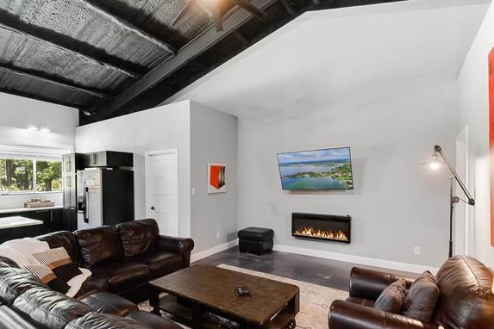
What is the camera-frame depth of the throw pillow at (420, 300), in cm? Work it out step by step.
Opposite edges: (430, 272), (415, 319)
True size parallel to the image plane ≈ 31.7 cm
Size in pixels = sqrt((430 - 415)^2 + (319 - 272)^2) = 49 px
Focal length ≈ 260 px
Depth = focal length * true size / size in pixels = 260 * 31.7 / 49 = 168.2 cm
